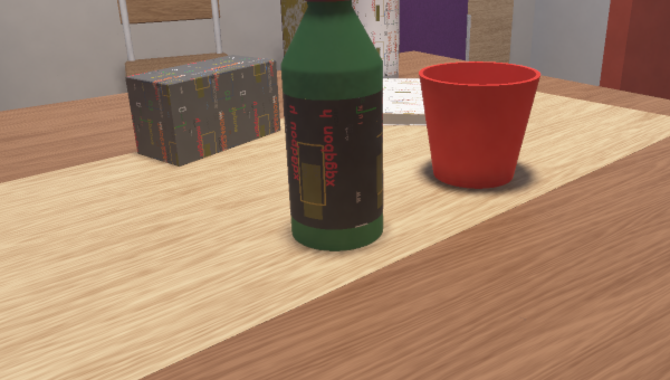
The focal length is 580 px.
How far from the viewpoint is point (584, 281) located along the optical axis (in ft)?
1.057

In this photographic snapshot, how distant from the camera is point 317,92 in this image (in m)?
0.324

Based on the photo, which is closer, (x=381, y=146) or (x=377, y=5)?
(x=381, y=146)

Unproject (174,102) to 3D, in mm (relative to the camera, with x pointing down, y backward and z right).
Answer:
(-75, -492, -136)

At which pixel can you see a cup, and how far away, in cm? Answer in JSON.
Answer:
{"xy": [477, 120], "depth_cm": 41.6}

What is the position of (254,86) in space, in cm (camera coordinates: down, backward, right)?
(-10.0, -56.0, -7.8)

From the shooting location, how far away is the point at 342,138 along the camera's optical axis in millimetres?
334

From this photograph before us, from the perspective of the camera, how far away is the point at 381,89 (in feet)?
1.127

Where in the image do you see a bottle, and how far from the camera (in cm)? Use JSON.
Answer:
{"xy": [333, 121], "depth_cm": 32.9}

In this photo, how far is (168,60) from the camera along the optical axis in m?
2.460

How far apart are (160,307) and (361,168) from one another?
0.137 metres

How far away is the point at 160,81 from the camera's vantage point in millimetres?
497

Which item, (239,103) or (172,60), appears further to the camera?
(172,60)

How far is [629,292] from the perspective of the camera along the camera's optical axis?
0.311 meters

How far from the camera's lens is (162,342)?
0.284 meters

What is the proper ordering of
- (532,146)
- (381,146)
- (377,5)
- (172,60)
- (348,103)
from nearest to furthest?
(348,103)
(381,146)
(532,146)
(377,5)
(172,60)

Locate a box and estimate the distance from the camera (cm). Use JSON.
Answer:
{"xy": [203, 107], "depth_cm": 51.8}

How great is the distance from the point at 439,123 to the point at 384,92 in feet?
0.872

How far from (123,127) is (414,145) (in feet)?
1.053

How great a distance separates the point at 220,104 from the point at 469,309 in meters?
0.321
